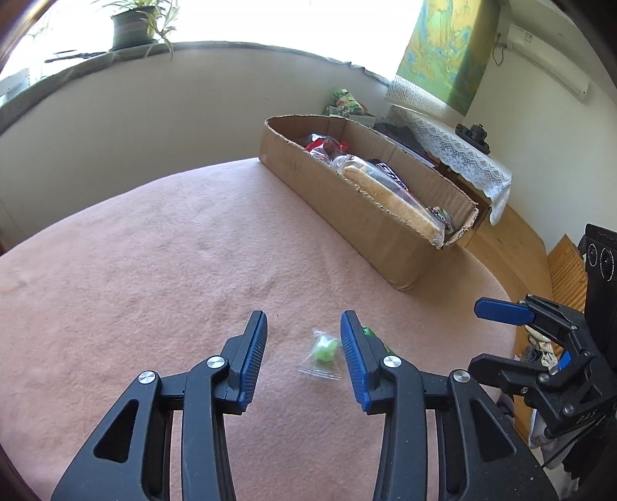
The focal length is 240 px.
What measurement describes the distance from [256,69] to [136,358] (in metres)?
0.723

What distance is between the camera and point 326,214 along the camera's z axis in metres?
0.242

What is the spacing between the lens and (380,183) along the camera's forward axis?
19.7 cm

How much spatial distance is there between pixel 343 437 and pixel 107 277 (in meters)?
0.212

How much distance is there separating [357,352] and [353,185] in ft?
0.462

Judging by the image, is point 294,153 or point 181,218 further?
point 294,153

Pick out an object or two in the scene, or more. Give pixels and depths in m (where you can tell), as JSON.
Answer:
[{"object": "clear-wrapped green candy", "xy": [324, 351]}, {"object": "box", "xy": [346, 215], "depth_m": 0.214}, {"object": "green snack packet", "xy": [366, 331]}]

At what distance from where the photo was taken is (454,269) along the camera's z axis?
243mm

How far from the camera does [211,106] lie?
528 millimetres

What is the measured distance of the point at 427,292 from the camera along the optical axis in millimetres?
210

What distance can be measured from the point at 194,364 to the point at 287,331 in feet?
0.220

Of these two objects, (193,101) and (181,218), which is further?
(193,101)

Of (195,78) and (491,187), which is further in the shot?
(491,187)

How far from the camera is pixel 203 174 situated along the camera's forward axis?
25.9cm

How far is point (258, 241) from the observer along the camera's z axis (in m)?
0.208

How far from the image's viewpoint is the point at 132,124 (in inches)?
15.92

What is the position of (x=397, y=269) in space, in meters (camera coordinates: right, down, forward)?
(0.081, 0.012, 0.194)

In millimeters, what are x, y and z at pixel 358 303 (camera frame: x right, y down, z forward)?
(44, 38, 187)
